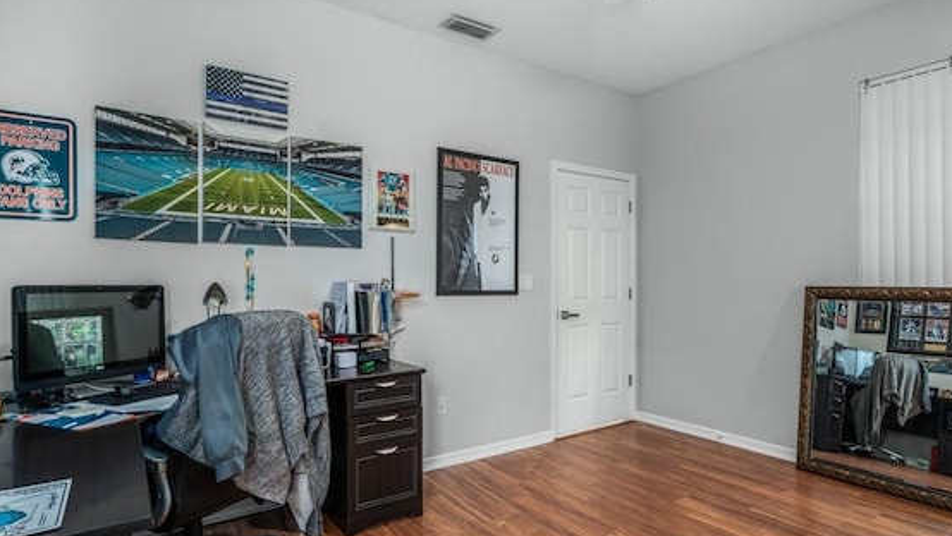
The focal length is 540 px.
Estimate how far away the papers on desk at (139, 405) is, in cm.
208.9
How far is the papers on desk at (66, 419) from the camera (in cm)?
190.3
